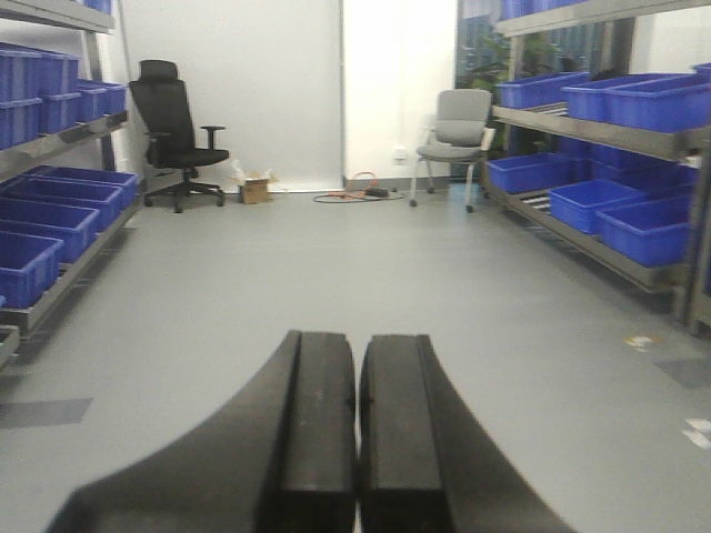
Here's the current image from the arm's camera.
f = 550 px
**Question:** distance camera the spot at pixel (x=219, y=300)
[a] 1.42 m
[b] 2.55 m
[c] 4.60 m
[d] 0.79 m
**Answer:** b

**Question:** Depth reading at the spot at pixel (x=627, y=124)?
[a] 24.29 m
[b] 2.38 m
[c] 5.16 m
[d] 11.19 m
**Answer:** b

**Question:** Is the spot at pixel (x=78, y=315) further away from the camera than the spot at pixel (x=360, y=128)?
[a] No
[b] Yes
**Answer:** a

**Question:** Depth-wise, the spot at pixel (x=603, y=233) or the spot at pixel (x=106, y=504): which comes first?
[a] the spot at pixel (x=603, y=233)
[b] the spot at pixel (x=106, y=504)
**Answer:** b

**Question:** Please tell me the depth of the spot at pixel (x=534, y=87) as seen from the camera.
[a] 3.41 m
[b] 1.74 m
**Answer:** a

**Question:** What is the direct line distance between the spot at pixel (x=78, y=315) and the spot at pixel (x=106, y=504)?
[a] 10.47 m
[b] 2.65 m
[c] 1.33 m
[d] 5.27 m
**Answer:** b

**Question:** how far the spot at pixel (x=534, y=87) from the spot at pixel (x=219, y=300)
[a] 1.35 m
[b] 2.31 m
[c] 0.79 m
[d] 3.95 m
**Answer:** b

